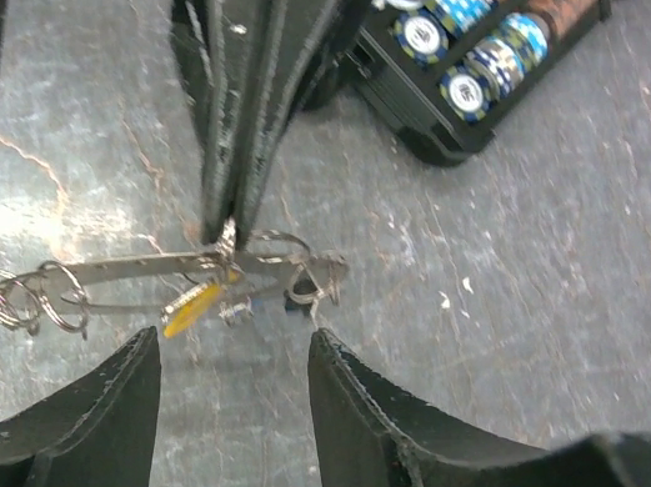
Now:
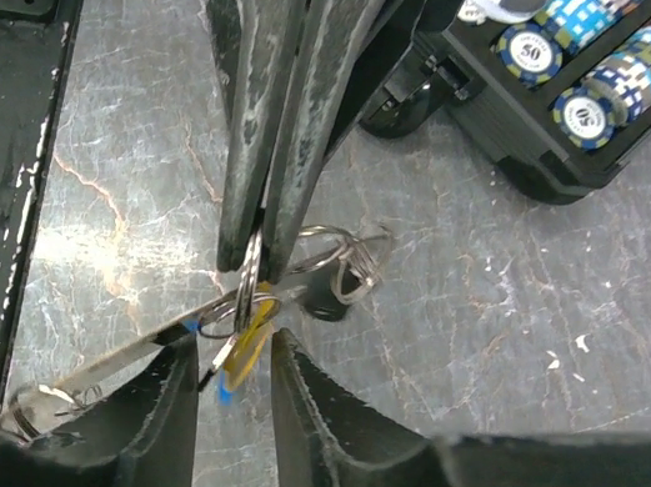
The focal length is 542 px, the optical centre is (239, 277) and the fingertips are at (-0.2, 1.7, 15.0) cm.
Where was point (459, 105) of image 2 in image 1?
[363, 81]
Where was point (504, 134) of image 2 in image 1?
[401, 107]
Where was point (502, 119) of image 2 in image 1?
[400, 94]
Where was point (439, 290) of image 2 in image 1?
[350, 244]
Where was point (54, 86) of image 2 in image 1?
out of view
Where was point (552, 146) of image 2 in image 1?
[440, 119]
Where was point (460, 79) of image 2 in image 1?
[364, 58]
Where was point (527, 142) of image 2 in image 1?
[421, 115]
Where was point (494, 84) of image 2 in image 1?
[392, 64]
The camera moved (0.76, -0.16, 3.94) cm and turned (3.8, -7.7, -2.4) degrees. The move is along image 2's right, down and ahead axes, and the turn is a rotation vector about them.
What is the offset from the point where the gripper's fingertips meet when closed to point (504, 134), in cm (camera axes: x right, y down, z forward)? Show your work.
Match in image 1: (401, 107)
Lens distortion: small
Corrected for the turn = (401, 107) rotated by (-3.8, 7.7, 2.4) degrees = (487, 147)
Shift in x = 487 - 504 = -17 px
Pixels from centre = 487 - 239 = 248 px
Depth = (focal length * move right - pixels from centre * move ahead) / shift = (542 * 0.76 - 248 * 3.94) / (-17) = (411.92 - 977.12) / (-17) = -565.2 / (-17) = 33.2 cm
Right of the camera: about 16.3 cm
Down from the camera: about -8.9 cm
Offset = (right, down, depth) - fingertips = (16.3, -8.9, 33.2) - (-0.2, 1.7, 15.0) = (16.5, -10.6, 18.2) cm
Is that point where the fingertips would close? no
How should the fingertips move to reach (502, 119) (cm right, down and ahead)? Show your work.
Match in image 1: (400, 94)
Lens distortion: small, but there's too little parallax to triangulate reliably
Depth by eye: about 32.4 cm
Right of the camera: about 15.9 cm
Down from the camera: about -9.6 cm
Offset = (right, down, depth) - fingertips = (15.9, -9.6, 32.4) - (-0.2, 1.7, 15.0) = (16.1, -11.3, 17.4) cm
Is that point where the fingertips would close? no
